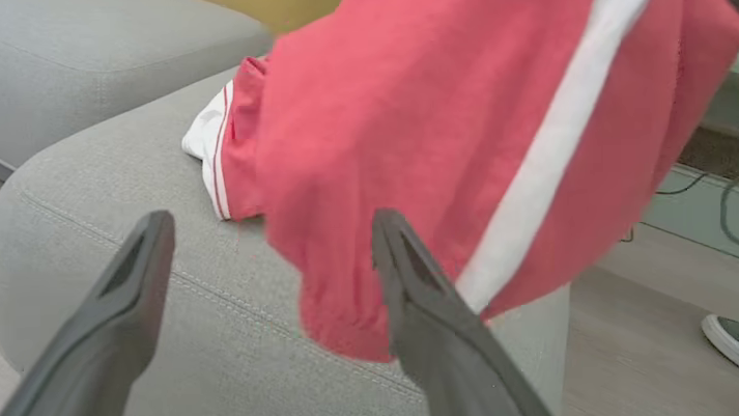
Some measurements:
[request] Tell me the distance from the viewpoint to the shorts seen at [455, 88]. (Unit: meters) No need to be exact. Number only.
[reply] 0.17
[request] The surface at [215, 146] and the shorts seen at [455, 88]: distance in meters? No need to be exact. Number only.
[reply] 0.32
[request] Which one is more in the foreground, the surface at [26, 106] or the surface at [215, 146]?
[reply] surface at [215, 146]
